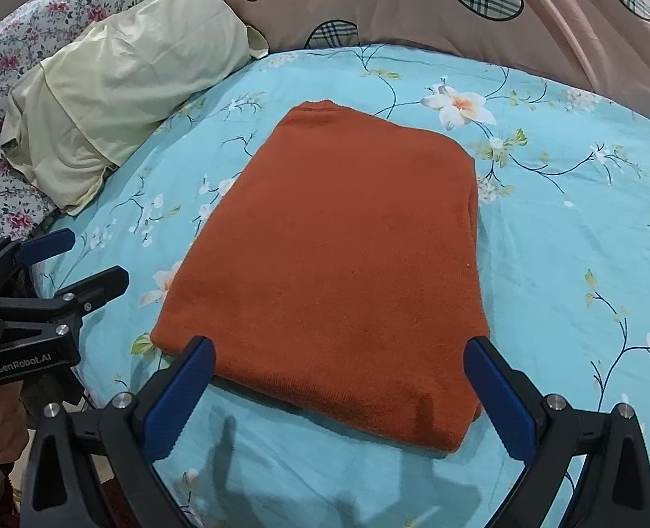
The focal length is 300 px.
the point at (306,104)-the point at (157,137) closer to camera: the point at (306,104)
farthest of the point at (323,425) and the point at (410,404): the point at (323,425)
the point at (368,323) z distance from camera: 17.1 cm
camera range to the point at (451,266): 18.1 cm
depth of the point at (336,333): 17.1 cm
